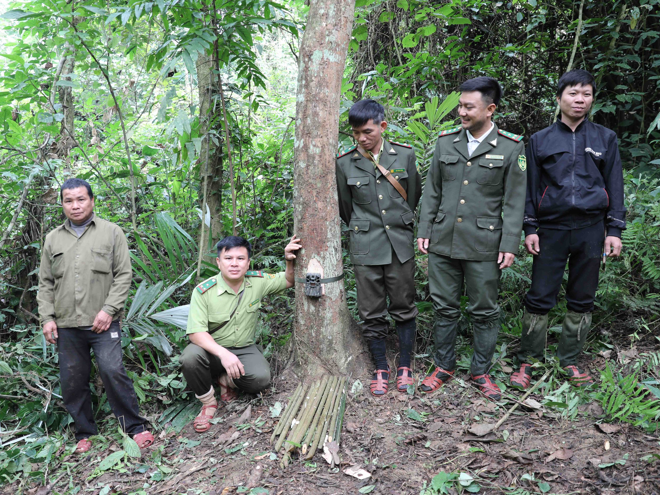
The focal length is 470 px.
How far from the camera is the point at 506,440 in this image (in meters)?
2.91

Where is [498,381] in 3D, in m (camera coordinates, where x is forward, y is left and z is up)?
(3.60, -1.30, -1.03)

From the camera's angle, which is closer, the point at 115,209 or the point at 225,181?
the point at 225,181

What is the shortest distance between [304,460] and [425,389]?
114 centimetres

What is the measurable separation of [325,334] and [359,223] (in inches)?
34.1

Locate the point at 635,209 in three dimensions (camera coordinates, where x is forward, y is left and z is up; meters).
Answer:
(4.27, -2.78, 0.34)

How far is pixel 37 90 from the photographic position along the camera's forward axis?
14.1 ft

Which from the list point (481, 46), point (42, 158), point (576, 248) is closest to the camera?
point (576, 248)

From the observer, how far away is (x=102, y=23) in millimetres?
4438

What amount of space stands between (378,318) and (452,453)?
107cm

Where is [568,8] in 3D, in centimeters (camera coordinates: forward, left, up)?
(553, -281, 281)

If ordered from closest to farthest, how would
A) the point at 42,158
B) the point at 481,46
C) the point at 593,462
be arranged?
the point at 593,462 → the point at 42,158 → the point at 481,46

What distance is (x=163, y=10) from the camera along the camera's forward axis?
11.6 feet

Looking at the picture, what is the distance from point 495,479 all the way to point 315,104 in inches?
105

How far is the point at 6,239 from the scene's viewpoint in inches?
198

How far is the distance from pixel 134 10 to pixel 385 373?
337 centimetres

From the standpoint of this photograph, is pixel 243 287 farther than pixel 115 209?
No

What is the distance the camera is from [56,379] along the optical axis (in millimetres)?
3961

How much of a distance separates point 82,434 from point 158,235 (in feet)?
8.69

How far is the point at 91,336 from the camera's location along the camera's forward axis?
3465 millimetres

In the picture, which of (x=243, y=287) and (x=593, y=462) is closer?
(x=593, y=462)

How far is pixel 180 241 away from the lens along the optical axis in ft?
14.8

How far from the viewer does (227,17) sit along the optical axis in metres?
3.99
